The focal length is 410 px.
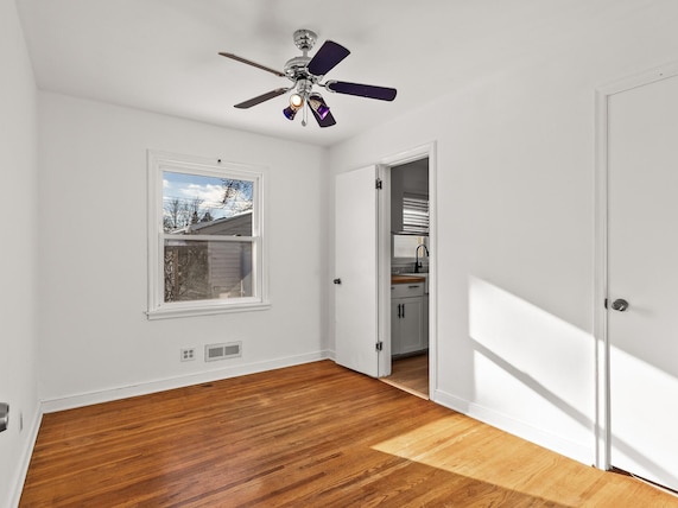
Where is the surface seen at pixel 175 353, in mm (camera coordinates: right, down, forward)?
(-1506, 910, 3747)

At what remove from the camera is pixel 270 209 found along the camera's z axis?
14.2ft

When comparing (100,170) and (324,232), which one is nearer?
(100,170)

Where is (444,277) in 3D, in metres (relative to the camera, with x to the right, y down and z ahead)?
(0.84, 0.19, 3.31)

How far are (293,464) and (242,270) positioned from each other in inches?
89.1

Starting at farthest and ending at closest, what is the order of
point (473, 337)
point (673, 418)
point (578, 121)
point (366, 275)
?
point (366, 275) > point (473, 337) > point (578, 121) > point (673, 418)

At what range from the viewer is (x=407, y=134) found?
12.1ft

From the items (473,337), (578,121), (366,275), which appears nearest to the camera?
(578,121)

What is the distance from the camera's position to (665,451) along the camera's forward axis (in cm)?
212

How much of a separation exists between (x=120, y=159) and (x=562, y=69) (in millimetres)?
3389

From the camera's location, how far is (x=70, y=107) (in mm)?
3258

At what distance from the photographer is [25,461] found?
2301mm

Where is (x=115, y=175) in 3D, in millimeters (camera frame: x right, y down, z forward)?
(-1905, -673, 3468)

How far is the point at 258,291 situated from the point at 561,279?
2833 millimetres

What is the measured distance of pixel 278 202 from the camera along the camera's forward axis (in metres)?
4.38

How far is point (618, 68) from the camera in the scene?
2300 millimetres

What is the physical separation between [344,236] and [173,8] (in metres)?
2.63

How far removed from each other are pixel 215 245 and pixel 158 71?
1.70 m

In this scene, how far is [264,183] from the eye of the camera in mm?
4284

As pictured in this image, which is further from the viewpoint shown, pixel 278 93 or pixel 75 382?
pixel 75 382

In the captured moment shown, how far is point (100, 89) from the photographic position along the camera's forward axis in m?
3.13

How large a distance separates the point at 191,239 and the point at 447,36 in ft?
9.08

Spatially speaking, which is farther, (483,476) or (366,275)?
(366,275)
